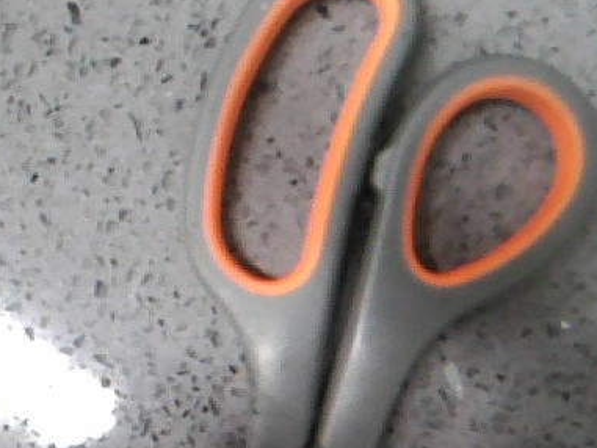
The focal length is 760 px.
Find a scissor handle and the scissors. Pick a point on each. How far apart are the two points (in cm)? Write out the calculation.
Scissor handle: at (282, 312), depth ≈ 14.6 cm
Scissors: at (325, 398), depth ≈ 15.0 cm
Difference in the image plane ≈ 1.9 cm
Depth difference = 15.0 − 14.6 = 0.4 cm
Distance = √(difference in the image plane² + depth difference²) = √(1.9² + 0.4²) = 1.9 cm
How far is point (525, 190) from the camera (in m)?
0.158
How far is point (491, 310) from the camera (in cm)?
15.9
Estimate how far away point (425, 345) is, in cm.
14.8
